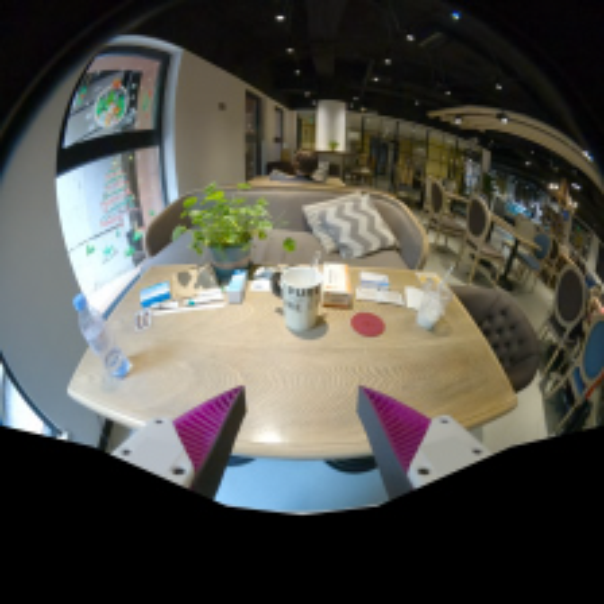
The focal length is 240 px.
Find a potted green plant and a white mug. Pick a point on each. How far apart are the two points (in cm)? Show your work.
Potted green plant: at (225, 225), depth: about 62.2 cm
White mug: at (297, 295), depth: about 49.5 cm
Gap in the image plane: about 29.3 cm
Depth gap = 62.2 - 49.5 = 12.7 cm
Straight-line distance = sqrt(gap in the image plane^2 + depth gap^2) = sqrt(29.3^2 + 12.7^2) = 31.9 cm
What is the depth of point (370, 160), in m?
5.171
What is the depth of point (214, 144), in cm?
210.3
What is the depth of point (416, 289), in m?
0.725
